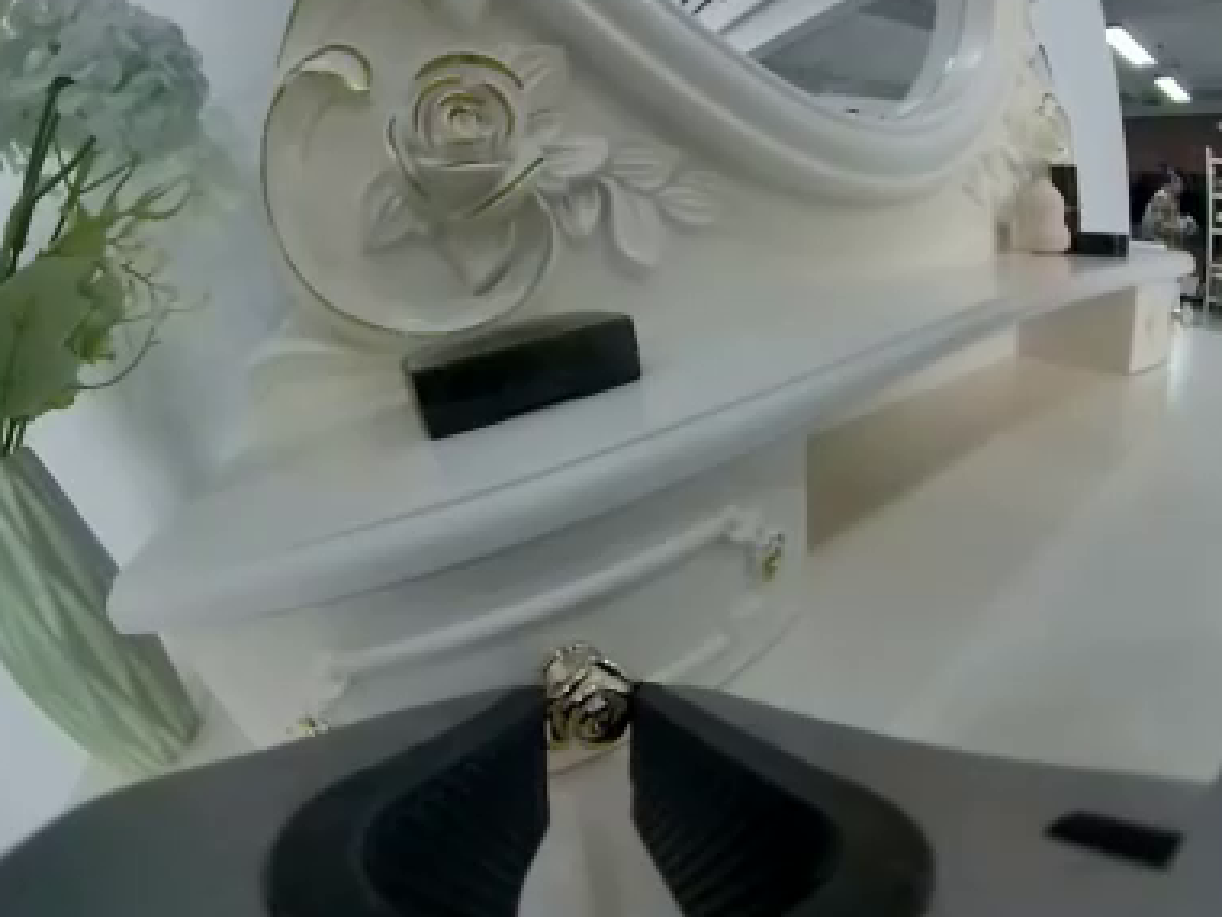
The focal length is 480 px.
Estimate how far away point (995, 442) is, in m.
0.23
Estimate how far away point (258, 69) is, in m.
0.15
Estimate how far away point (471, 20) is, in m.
0.17
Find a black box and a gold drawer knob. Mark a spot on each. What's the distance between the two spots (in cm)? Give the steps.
Black box: at (522, 378), depth ≈ 12.5 cm
Gold drawer knob: at (583, 699), depth ≈ 10.1 cm
Difference across the image ≈ 7.6 cm
Depth difference = 12.5 - 10.1 = 2.4 cm
Straight-line distance = √(difference across the image² + depth difference²) = √(7.6² + 2.4²) = 8.0 cm
